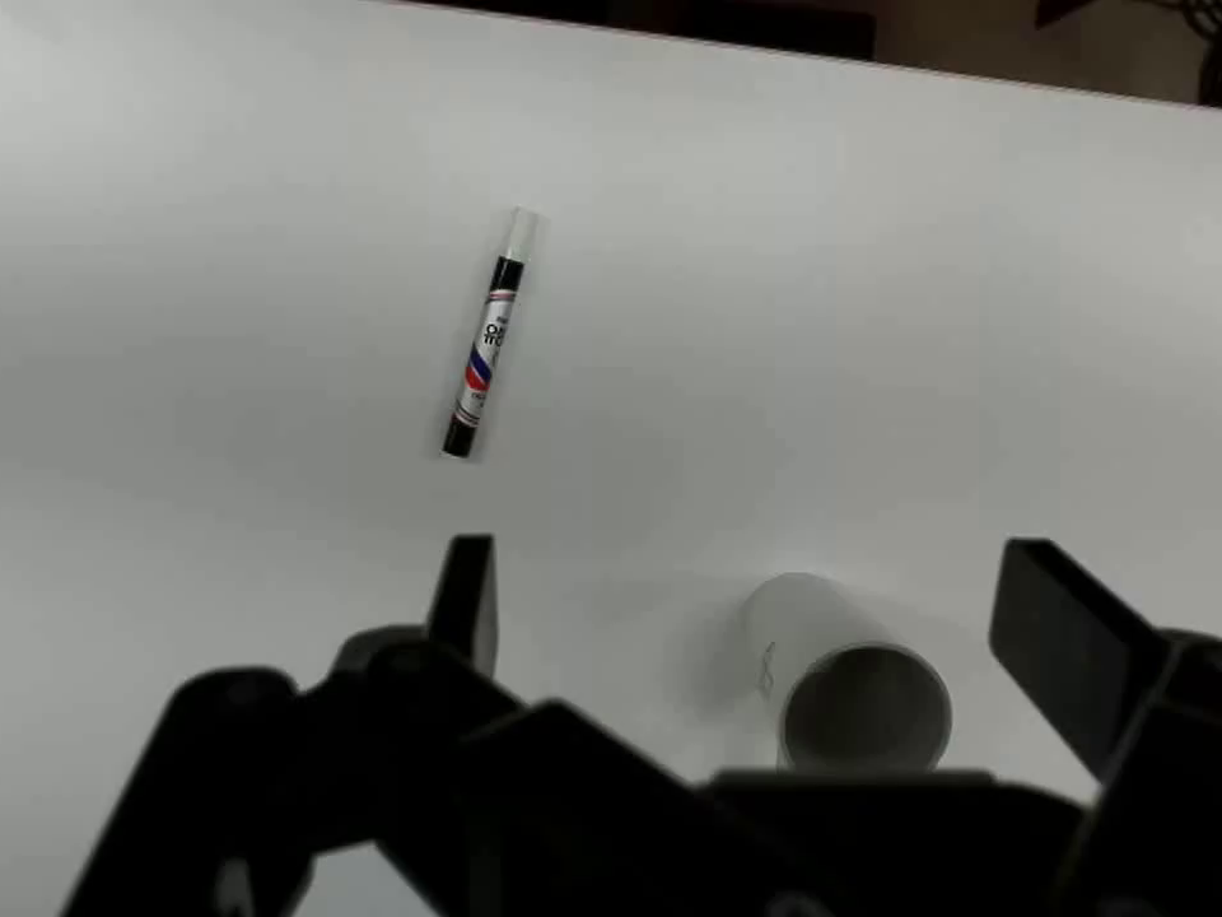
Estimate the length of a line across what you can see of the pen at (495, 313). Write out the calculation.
Physical size ≈ 14.1 cm
Edges: (456, 454), (525, 211)
Size in pixels = sqrt((525 - 456)^2 + (454 - 211)^2) = 253 px
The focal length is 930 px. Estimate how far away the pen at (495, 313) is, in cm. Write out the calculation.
Distance from the camera = focal length * physical size / size in pixels = 930 * 14.1 / 253 = 51.8 cm
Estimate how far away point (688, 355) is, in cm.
53.8
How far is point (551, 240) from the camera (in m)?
0.523
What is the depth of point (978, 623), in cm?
57.4
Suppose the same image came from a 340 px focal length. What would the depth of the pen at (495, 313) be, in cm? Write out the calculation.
Distance from the camera = focal length * physical size / size in pixels = 340 * 14.1 / 253 = 18.9 cm
